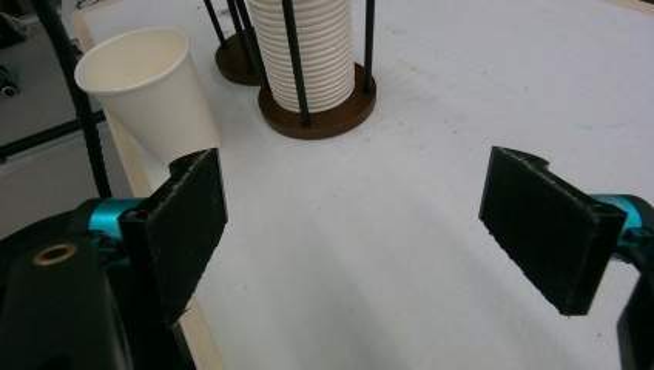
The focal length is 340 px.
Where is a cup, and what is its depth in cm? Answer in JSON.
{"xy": [145, 85], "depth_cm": 19.6}
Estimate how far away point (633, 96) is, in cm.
27.2
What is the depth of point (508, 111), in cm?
27.6
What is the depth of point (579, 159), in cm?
23.9
